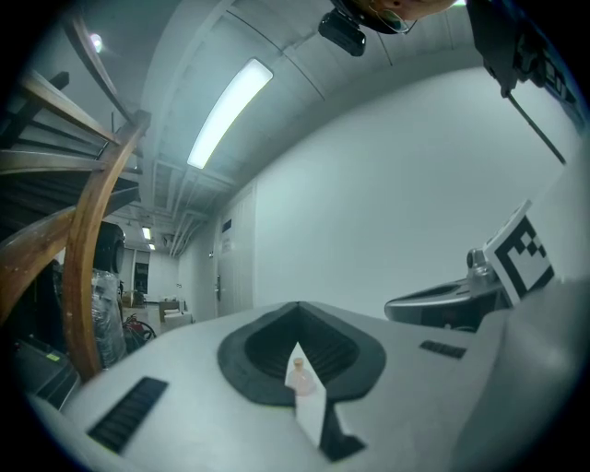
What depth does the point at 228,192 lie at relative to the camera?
5.583 feet

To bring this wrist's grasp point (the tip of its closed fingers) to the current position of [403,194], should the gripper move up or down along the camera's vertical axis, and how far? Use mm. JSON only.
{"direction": "up", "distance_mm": 217}

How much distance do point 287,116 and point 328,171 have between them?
31.67 inches

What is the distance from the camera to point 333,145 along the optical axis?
75.5cm

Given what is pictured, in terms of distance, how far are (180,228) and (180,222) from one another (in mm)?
292

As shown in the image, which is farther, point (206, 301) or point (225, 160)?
point (206, 301)

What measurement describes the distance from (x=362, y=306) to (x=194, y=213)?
8.070 ft

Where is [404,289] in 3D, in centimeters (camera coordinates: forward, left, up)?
(42.5, -41.1, -21.1)

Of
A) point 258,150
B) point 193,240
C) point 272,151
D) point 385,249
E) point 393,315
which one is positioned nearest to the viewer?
point 393,315

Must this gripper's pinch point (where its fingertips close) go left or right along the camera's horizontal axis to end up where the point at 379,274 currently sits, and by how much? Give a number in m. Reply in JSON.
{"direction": "right", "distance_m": 0.329}

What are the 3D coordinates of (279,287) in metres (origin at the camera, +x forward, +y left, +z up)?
(0.837, 0.098, -0.334)

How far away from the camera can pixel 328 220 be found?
2.289 feet

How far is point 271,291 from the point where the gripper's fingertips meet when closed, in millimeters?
853

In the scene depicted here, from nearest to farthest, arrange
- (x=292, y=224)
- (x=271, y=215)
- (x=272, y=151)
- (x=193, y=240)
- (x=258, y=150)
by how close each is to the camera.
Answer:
(x=292, y=224) → (x=271, y=215) → (x=272, y=151) → (x=258, y=150) → (x=193, y=240)

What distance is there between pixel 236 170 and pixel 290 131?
891 mm

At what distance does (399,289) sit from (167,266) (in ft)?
17.406

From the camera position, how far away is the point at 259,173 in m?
1.261

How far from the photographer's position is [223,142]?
1.199m

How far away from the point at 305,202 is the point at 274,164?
0.571 metres

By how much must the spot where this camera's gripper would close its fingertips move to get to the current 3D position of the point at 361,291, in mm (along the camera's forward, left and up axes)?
(420, -272, -190)

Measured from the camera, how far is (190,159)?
1014 mm

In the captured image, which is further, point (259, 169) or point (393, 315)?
point (259, 169)

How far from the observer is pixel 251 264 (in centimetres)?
108.1

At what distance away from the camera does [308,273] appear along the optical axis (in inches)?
28.41

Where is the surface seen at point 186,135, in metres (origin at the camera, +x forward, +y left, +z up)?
(0.994, 1.084, 0.991)

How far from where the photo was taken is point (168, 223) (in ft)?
7.754
